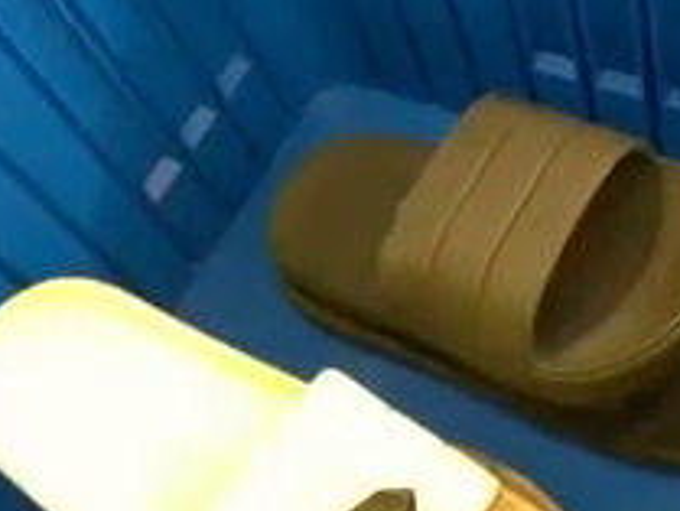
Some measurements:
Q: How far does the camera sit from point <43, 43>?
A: 43.9 cm.
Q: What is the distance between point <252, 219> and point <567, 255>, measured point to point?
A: 23.5 cm.
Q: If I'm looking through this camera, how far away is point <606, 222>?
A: 34.7 cm.
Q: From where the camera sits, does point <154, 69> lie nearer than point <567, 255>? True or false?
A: False.
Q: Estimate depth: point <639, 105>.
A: 44.0 cm.
